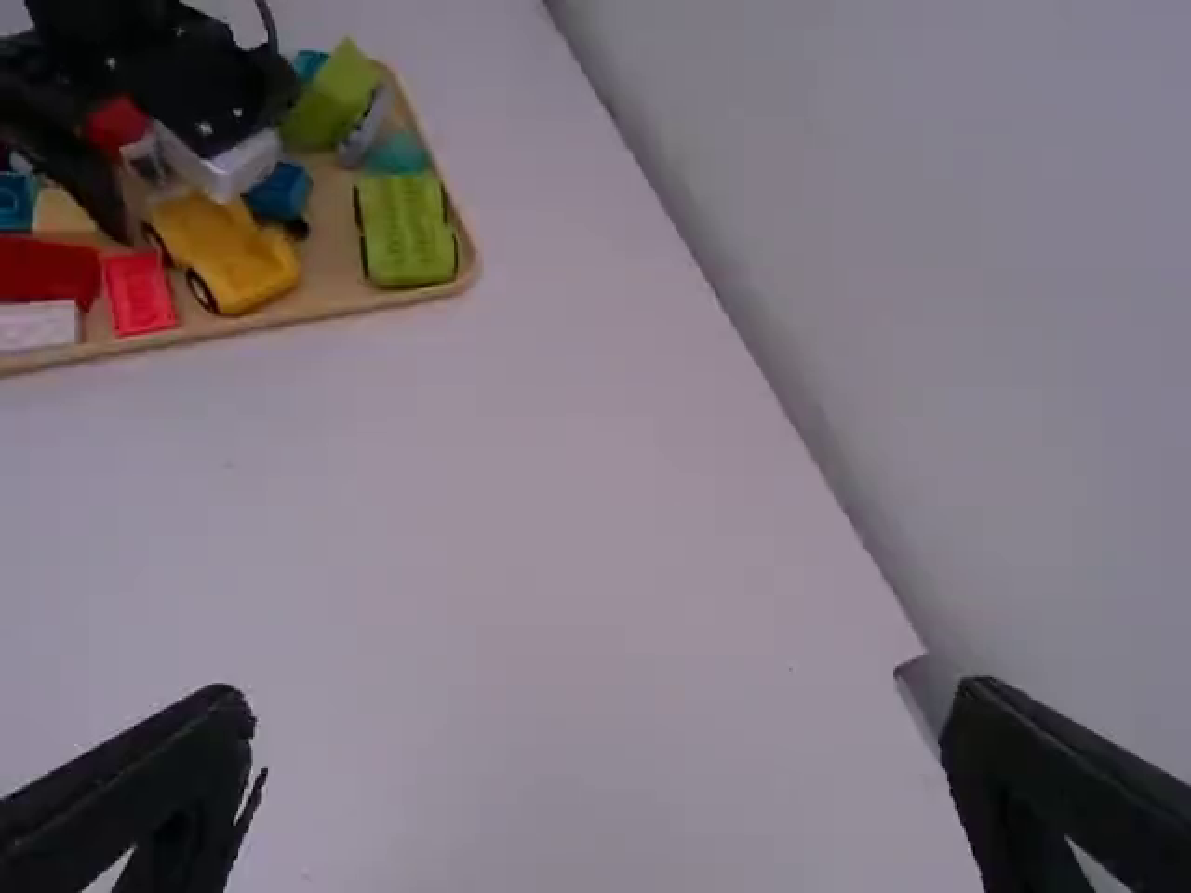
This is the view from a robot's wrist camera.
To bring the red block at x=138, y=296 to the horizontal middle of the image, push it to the right.
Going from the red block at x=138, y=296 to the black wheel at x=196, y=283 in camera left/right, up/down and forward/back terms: 32 millimeters to the right, 9 millimeters up and 5 millimeters forward.
